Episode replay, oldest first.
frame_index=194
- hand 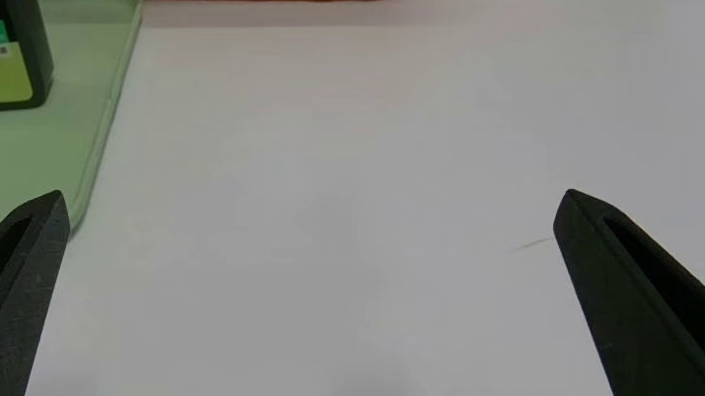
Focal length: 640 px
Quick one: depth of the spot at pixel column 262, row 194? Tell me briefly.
About 11.5 in from the camera.
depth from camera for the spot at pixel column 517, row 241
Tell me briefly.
Roughly 11.1 in from the viewpoint.
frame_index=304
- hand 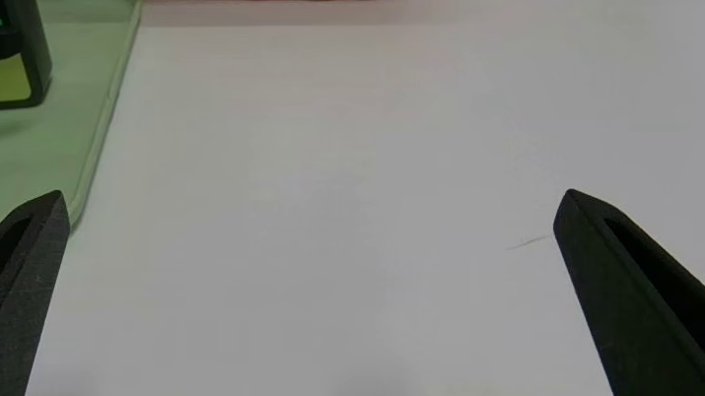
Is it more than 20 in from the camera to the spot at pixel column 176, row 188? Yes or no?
No
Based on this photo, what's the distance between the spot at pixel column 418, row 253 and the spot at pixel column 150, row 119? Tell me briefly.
My estimate is 6.3 in.
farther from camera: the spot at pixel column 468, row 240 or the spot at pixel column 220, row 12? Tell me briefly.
That's the spot at pixel column 220, row 12.
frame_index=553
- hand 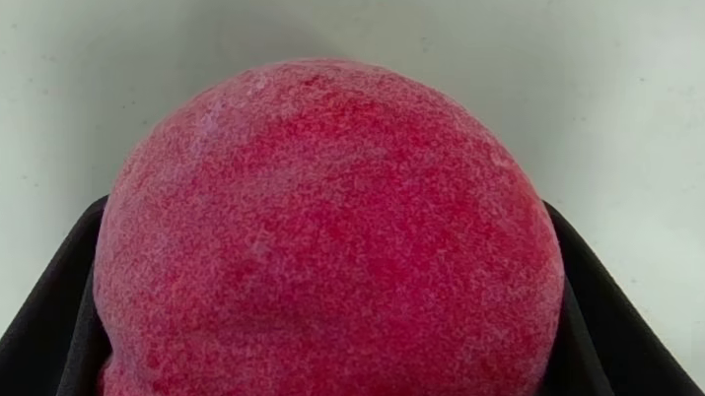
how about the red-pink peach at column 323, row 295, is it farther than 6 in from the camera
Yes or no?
No
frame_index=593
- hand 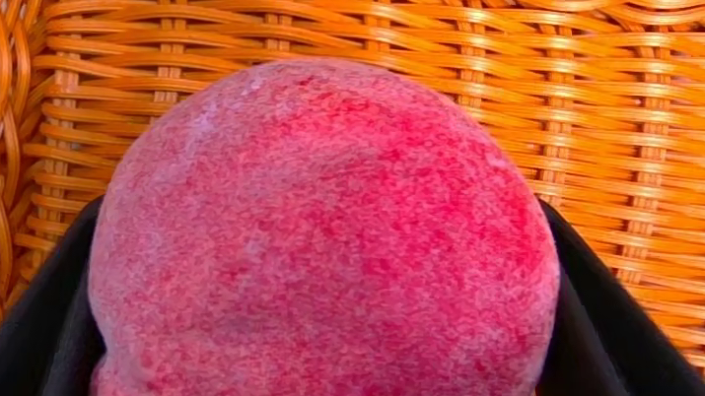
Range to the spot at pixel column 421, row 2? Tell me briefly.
The camera is 6.4 in from the spot at pixel column 421, row 2.
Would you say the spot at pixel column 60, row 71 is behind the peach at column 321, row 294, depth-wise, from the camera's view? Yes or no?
Yes
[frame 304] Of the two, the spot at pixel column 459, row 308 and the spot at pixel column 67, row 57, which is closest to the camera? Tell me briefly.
The spot at pixel column 459, row 308 is closer.
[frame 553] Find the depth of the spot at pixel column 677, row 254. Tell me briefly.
Close to 5.7 in.
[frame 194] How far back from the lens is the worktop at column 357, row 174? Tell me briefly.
It's about 12.1 in away.
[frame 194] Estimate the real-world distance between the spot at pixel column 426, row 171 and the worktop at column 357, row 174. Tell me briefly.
Just about 1.3 in.
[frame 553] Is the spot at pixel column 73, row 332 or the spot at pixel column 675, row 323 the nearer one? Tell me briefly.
The spot at pixel column 73, row 332 is the nearer one.
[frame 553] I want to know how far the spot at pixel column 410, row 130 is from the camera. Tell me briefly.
Depth: 3.2 in.
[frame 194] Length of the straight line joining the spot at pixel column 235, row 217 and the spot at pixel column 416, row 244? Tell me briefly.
They're about 3.1 in apart.
